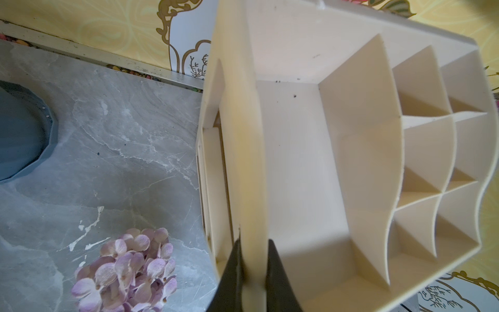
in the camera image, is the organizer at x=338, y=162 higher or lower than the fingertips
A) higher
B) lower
A
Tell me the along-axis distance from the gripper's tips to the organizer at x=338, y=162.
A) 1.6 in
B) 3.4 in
B
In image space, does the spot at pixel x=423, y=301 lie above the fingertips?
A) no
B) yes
A
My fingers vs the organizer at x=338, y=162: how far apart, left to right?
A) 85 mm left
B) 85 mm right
B
